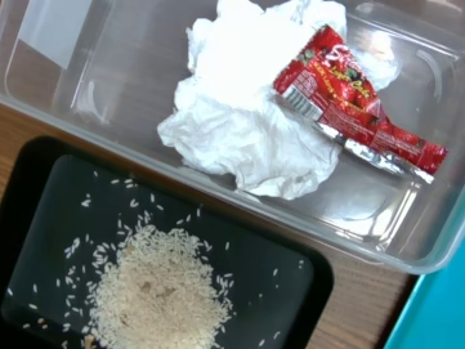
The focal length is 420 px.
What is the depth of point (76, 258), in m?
0.376
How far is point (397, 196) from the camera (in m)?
0.340
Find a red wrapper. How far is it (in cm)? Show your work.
Location: (323, 84)
Edge pixels: (299, 54), (422, 177)
Span in the image = √((422 - 299)² + (177 - 54)²) = 174 px
Actual span ≈ 12.8 cm
Distance from the camera = focal length × actual span / span in the image = 420 × 12.8 / 174 = 30.9 cm
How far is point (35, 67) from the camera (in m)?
0.310
